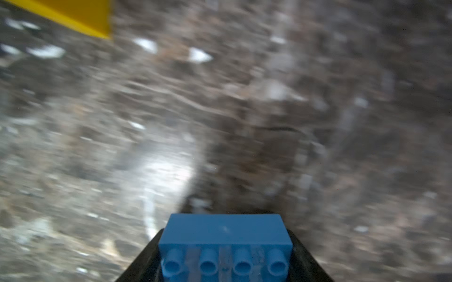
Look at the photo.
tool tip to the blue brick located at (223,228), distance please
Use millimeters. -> 17 mm.
